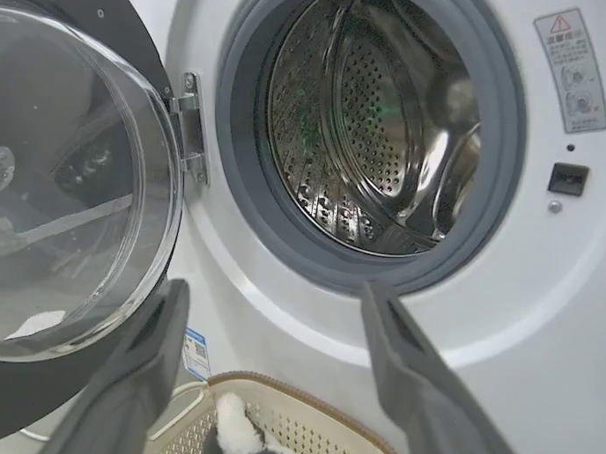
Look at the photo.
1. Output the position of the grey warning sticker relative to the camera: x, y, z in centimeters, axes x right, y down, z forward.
[19.3, -15.6, 27.5]
